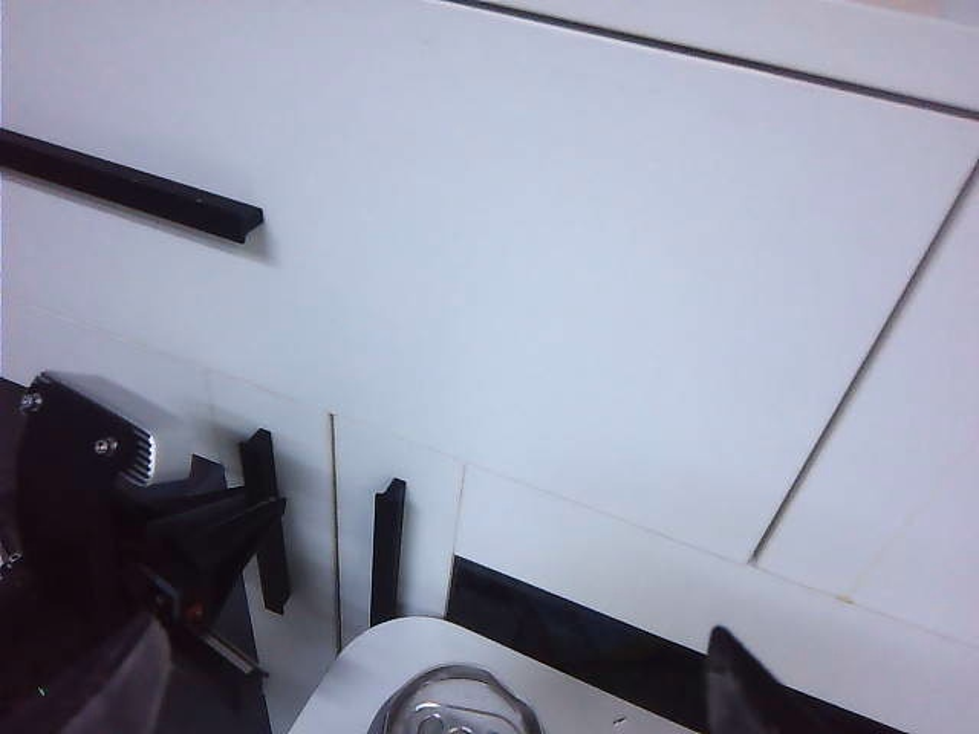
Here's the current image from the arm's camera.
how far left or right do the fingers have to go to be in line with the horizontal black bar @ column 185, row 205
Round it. Left by 11 centimetres.
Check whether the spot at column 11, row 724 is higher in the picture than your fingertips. No.
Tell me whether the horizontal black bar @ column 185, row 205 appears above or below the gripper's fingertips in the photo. Above.
